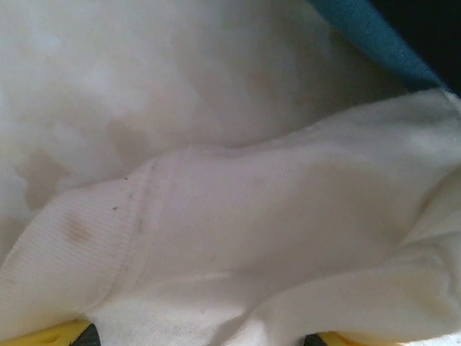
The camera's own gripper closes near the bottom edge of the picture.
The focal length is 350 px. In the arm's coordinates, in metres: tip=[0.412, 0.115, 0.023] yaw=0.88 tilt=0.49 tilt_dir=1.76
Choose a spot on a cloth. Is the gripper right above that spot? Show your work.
Cloth: at (204, 259)
Where the gripper would land: (191, 328)
Error right in the picture ≈ 0.003 m
Error up in the picture ≈ 0.020 m
Picture right, in the arm's axes = (cos(yaw), sin(yaw)) = (cos(0.88), sin(0.88)) = (0.637, 0.771)
Picture up, in the arm's axes = (-sin(yaw), cos(yaw)) = (-0.771, 0.637)
Move = error right × picture right + error up × picture up = 0.003 × (0.637, 0.771) + 0.020 × (-0.771, 0.637) = (-0.014, 0.015) m
Goal = tip + move = (0.412, 0.115) + (-0.014, 0.015) = (0.398, 0.130) m
Length of the move = √((-0.014)² + 0.015²) = 0.021 m
Lined up (within 0.02 m)? 0.021 ≥ 0.02, so no
